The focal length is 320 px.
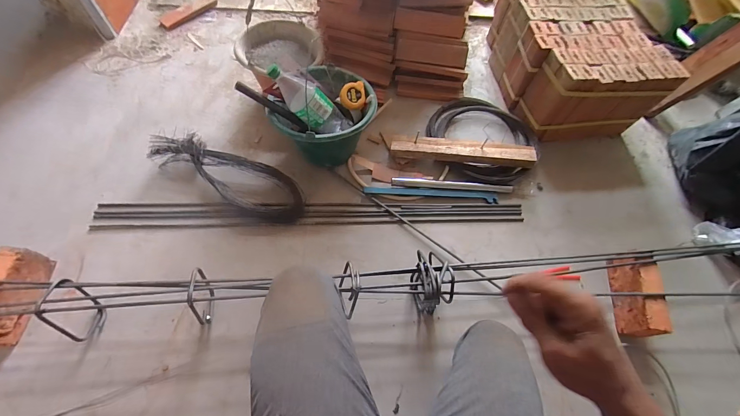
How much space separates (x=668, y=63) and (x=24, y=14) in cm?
211.1

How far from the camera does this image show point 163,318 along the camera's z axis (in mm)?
717

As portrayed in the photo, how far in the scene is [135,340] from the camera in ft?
2.282

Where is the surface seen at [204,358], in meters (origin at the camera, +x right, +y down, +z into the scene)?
(-0.361, 0.328, 0.699)

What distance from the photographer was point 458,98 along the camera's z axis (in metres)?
1.061

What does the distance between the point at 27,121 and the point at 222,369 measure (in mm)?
1017

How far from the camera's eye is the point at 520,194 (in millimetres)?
910

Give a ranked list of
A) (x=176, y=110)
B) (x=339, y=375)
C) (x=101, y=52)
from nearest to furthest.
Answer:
1. (x=339, y=375)
2. (x=176, y=110)
3. (x=101, y=52)

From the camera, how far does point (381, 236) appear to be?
2.754 ft

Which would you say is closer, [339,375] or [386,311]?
[339,375]

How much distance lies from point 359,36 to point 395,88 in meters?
0.200

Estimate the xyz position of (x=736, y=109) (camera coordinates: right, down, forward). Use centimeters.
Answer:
(107.4, -28.8, 94.0)

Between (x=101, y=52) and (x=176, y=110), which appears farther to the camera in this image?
(x=101, y=52)

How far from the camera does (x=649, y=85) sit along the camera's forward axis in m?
0.803

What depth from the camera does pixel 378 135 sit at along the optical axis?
0.991m

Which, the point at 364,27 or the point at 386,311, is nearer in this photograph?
the point at 386,311

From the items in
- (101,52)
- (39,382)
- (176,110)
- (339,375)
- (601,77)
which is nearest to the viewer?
(339,375)

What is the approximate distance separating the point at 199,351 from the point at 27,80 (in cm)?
112.1

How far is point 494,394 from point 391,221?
1.496ft

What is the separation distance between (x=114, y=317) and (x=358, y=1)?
107.3 cm

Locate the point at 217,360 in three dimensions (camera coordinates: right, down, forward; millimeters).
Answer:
(-333, 333, 701)

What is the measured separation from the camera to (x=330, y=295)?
1.775 feet

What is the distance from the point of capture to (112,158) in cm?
92.6
